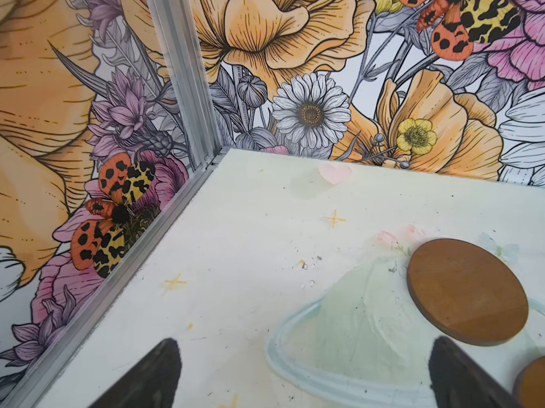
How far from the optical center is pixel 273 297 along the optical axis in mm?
283

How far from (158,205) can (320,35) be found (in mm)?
335

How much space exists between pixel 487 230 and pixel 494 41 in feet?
0.71

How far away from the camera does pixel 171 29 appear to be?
40.1 cm

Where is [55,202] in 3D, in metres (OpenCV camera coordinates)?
(-0.216, -0.001, 0.309)

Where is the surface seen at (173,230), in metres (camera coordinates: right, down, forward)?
(-0.121, 0.031, 0.367)

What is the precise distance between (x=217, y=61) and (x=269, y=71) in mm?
85

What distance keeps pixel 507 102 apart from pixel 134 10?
49.3cm

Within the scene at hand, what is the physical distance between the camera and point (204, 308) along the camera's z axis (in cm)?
28.6

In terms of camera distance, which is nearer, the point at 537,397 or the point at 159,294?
the point at 537,397

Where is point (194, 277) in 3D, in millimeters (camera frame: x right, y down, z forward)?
(-82, 74, 314)

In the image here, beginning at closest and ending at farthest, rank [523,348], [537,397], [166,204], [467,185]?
[537,397] < [523,348] < [467,185] < [166,204]

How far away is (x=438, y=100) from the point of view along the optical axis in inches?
14.12

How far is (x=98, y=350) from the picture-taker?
269mm

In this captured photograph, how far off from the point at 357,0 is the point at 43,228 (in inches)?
16.51

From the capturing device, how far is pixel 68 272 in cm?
33.5

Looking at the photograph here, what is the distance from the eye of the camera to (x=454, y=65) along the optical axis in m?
0.33

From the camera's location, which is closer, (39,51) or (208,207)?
(39,51)

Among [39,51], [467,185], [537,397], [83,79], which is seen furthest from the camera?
[467,185]

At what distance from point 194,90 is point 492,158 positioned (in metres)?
0.48

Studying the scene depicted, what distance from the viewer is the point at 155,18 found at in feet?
1.27

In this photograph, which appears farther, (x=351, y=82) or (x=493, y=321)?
(x=351, y=82)

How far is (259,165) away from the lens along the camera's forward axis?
45.2 cm
